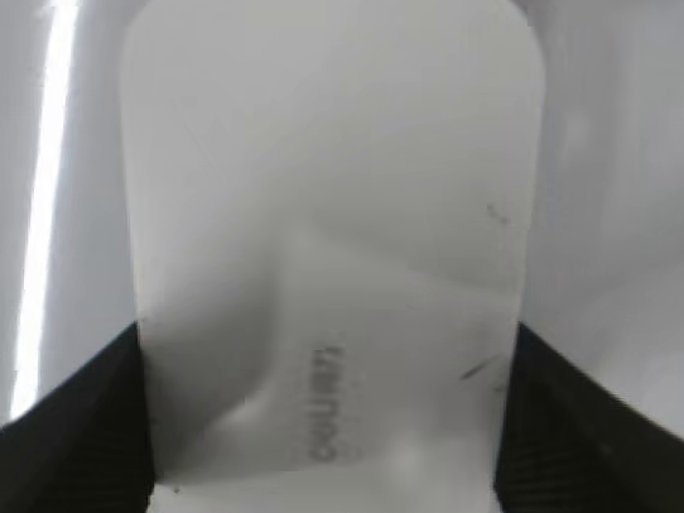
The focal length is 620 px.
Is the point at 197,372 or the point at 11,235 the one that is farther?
the point at 11,235

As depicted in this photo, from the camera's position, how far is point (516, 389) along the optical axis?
0.330 feet

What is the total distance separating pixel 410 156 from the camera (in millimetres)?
91

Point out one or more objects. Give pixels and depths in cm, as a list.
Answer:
- eraser (332, 236): 9.5 cm

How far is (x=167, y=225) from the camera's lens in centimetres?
9.4

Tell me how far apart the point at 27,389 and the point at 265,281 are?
0.362ft

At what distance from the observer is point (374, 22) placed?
0.085 m

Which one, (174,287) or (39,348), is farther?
(39,348)

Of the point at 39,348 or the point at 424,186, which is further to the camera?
the point at 39,348

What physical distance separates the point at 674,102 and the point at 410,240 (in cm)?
6.2

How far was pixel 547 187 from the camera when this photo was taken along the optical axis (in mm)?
128

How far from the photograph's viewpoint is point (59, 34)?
0.129m

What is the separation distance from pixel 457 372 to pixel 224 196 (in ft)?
0.155

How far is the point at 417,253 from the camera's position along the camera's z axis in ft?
0.314

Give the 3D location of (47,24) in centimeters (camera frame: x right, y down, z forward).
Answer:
(-6.2, -4.9, 12.8)

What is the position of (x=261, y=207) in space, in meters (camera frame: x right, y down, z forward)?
(-0.012, -0.007, 0.093)

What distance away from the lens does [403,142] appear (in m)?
0.090

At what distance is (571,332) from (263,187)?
8.4 cm
